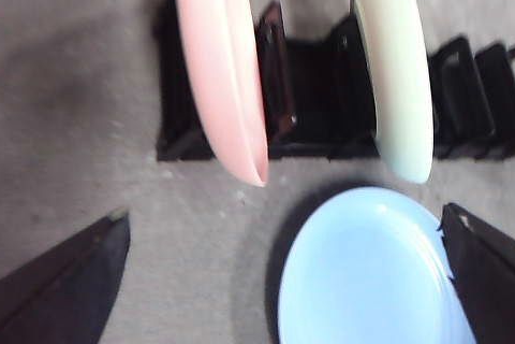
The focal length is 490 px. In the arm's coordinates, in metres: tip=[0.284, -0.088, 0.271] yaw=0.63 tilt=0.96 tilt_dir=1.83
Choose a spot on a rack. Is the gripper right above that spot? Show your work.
Rack: at (306, 87)
Spot straight below the gripper: (110, 319)
Error right in the picture ≈ 0.138 m
Error up in the picture ≈ 0.201 m
Picture right, in the arm's axes = (cos(yaw), sin(yaw)) = (cos(0.63), sin(0.63)) = (0.808, 0.589)
Picture up, in the arm's axes = (-sin(yaw), cos(yaw)) = (-0.589, 0.808)
Move = error right × picture right + error up × picture up = 0.138 × (0.808, 0.589) + 0.201 × (-0.589, 0.808) = (-0.007, 0.244) m
Goal = tip + move = (0.284, -0.088) + (-0.007, 0.244) = (0.277, 0.156) m
Length of the move = √((-0.007)² + 0.244²) = 0.244 m
Lined up (within 0.02 m)? 0.244 ≥ 0.02, so no
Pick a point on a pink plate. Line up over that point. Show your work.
Pink plate: at (217, 28)
Spot straight below the gripper: (110, 319)
Error right in the picture ≈ 0.004 m
Error up in the picture ≈ 0.124 m
Picture right, in the arm's axes = (cos(yaw), sin(yaw)) = (cos(0.63), sin(0.63)) = (0.808, 0.589)
Picture up, in the arm's axes = (-sin(yaw), cos(yaw)) = (-0.589, 0.808)
Move = error right × picture right + error up × picture up = 0.004 × (0.808, 0.589) + 0.124 × (-0.589, 0.808) = (-0.070, 0.103) m
Goal = tip + move = (0.284, -0.088) + (-0.070, 0.103) = (0.214, 0.015) m
Length of the move = √((-0.070)² + 0.103²) = 0.125 m
Lined up to begin with (within 0.02 m)? 0.125 ≥ 0.02, so no
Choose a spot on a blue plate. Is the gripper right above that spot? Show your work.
Blue plate: at (370, 281)
Spot straight below the gripper: (110, 319)
Error right in the picture ≈ 0.210 m
Error up in the picture ≈ 0.039 m
Picture right, in the arm's axes = (cos(yaw), sin(yaw)) = (cos(0.63), sin(0.63)) = (0.808, 0.589)
Picture up, in the arm's axes = (-sin(yaw), cos(yaw)) = (-0.589, 0.808)
Move = error right × picture right + error up × picture up = 0.210 × (0.808, 0.589) + 0.039 × (-0.589, 0.808) = (0.147, 0.155) m
Goal = tip + move = (0.284, -0.088) + (0.147, 0.155) = (0.431, 0.067) m
Length of the move = √(0.147² + 0.155²) = 0.214 m
Lined up (within 0.02 m)? 0.214 ≥ 0.02, so no
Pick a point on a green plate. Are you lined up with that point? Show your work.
Green plate: at (396, 55)
Spot straight below the gripper: (110, 319)
Error right in the picture ≈ 0.124 m
Error up in the picture ≈ 0.145 m
Picture right, in the arm's axes = (cos(yaw), sin(yaw)) = (cos(0.63), sin(0.63)) = (0.808, 0.589)
Picture up, in the arm's axes = (-sin(yaw), cos(yaw)) = (-0.589, 0.808)
Move = error right × picture right + error up × picture up = 0.124 × (0.808, 0.589) + 0.145 × (-0.589, 0.808) = (0.015, 0.190) m
Goal = tip + move = (0.284, -0.088) + (0.015, 0.190) = (0.299, 0.102) m
Length of the move = √(0.015² + 0.190²) = 0.191 m
Lined up (within 0.02 m)? 0.191 ≥ 0.02, so no
